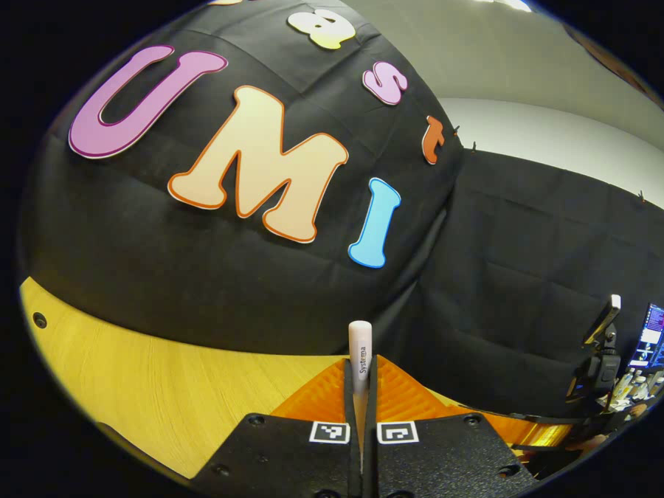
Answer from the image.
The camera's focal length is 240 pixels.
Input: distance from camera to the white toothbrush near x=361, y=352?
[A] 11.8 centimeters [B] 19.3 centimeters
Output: [A] 11.8 centimeters
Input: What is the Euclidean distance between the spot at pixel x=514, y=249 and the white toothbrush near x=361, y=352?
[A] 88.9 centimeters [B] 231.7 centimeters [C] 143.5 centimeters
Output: [A] 88.9 centimeters
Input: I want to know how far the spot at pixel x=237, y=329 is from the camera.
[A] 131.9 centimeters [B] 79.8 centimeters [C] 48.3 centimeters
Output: [C] 48.3 centimeters
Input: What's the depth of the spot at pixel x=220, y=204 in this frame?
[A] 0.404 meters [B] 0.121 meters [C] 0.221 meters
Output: [A] 0.404 meters
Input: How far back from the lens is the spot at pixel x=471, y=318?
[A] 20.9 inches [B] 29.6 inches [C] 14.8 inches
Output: [B] 29.6 inches
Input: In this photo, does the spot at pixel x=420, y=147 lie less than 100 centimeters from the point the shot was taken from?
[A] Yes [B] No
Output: [A] Yes
